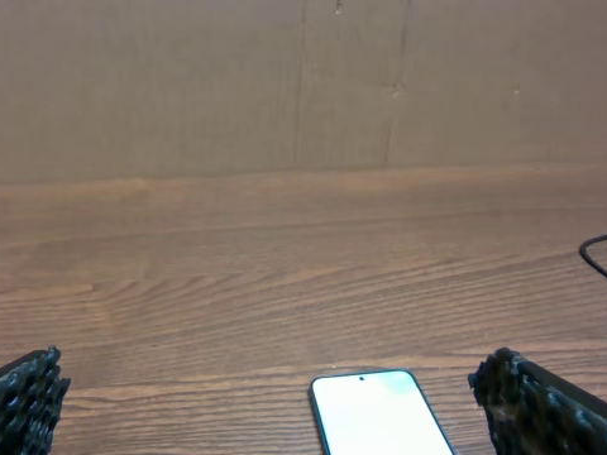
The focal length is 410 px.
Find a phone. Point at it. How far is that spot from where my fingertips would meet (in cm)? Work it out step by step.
Where the fingertips would meet: pixel (253, 374), depth ≈ 9.5 cm
Phone: pixel (376, 418), depth ≈ 26.8 cm
Ahead = object depth − fingertip depth = 26.8 − 9.5 = 17.3 cm
Right of the fingertips ≈ 7.9 cm
Down from the fingertips ≈ 9.1 cm
Total distance = √(ahead² + right² + down²) = √(17.3² + 7.9² + 9.1²) = 21.1 cm
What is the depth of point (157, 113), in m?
0.565
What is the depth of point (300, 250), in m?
0.440
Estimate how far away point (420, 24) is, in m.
0.558
